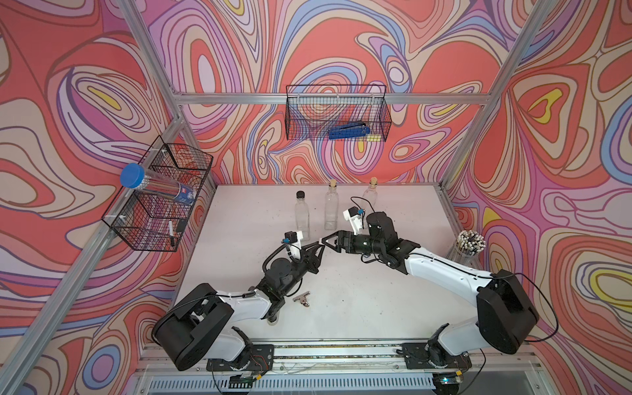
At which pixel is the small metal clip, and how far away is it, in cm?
(302, 297), 87.0 cm
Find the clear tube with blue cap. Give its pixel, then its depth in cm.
(134, 175), 63.3 cm
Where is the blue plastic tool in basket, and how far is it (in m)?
(357, 130), 0.916 m
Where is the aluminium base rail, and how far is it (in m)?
(369, 355), 0.764 m
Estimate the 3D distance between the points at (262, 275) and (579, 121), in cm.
90.9
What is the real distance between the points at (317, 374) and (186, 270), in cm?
60.7
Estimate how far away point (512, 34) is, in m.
0.78
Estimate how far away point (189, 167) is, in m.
1.02
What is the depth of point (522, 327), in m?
0.44
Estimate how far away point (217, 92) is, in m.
0.90
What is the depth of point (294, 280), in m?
0.71
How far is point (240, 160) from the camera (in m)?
1.16
